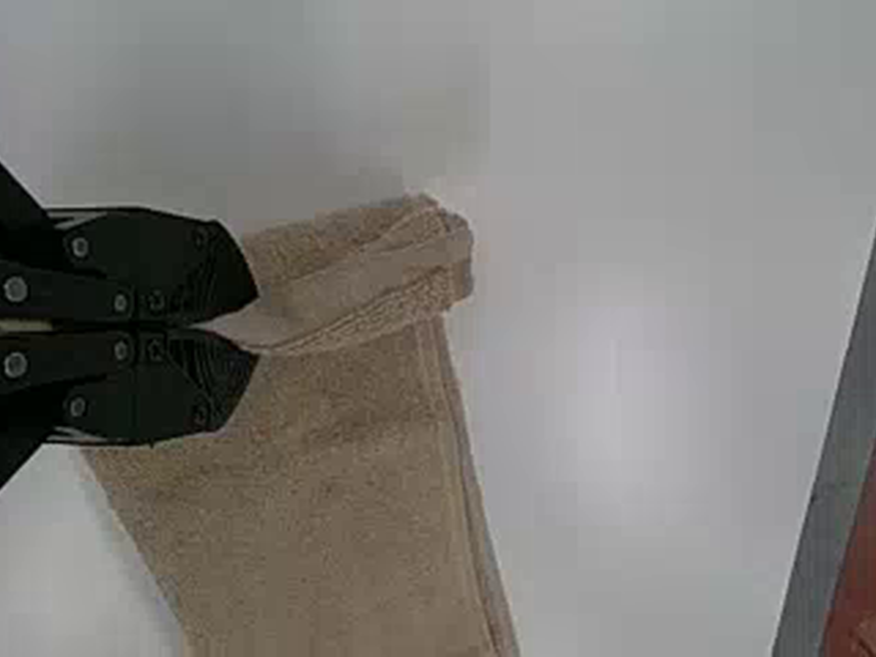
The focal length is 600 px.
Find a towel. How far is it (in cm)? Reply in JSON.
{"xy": [302, 518], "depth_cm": 30.6}
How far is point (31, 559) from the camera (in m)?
0.27
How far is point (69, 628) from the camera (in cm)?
29.1
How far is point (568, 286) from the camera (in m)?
0.33
